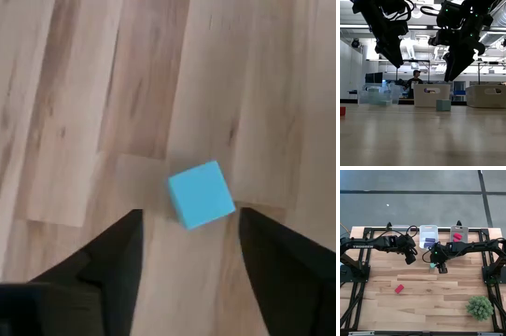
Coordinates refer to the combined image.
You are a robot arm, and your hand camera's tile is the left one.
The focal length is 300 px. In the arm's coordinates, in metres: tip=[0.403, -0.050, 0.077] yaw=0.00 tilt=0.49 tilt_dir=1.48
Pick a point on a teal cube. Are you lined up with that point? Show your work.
Teal cube: at (201, 194)
Going straight down, the gripper lands at: (181, 216)
Gap right in the picture ≈ 0.012 m
Gap up in the picture ≈ 0.012 m
Picture right, in the arm's axes = (cos(yaw), sin(yaw)) = (cos(0.00), sin(0.00)) = (1.000, 0.000)
Picture up, in the arm's axes = (-sin(yaw), cos(yaw)) = (0.000, 1.000)
Move = gap right × picture right + gap up × picture up = 0.012 × (1.000, 0.000) + 0.012 × (0.000, 1.000) = (0.012, 0.012) m
New position = tip + move = (0.403, -0.050) + (0.012, 0.012) = (0.415, -0.038) m
Length of the move = √(0.012² + 0.012²) = 0.017 m
Lined up (within 0.02 m)? 0.017 < 0.02, so yes
